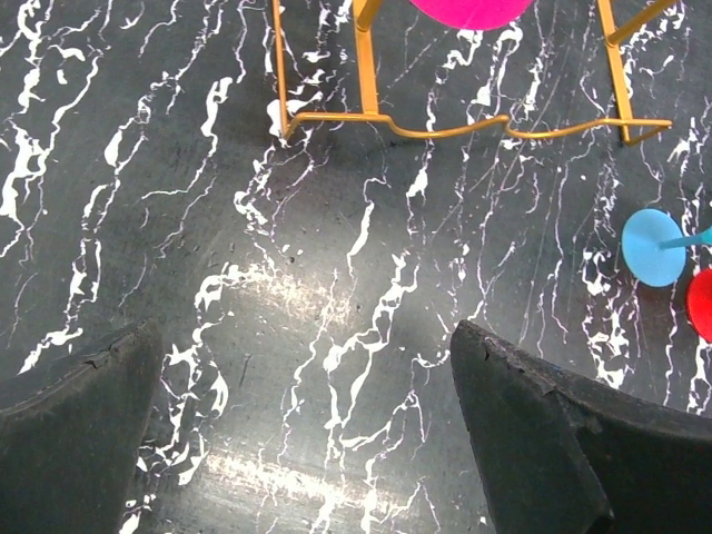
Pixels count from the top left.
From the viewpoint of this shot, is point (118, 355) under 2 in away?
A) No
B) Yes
A) No
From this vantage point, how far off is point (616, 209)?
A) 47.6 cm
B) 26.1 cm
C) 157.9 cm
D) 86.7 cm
A) 47.6 cm
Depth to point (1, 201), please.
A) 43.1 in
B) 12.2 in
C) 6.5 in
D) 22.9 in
B) 12.2 in
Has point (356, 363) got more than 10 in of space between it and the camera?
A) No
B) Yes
B) Yes
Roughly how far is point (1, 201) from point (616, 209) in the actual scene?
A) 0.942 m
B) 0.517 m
B) 0.517 m
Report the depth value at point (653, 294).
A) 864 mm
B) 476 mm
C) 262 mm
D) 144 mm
B) 476 mm
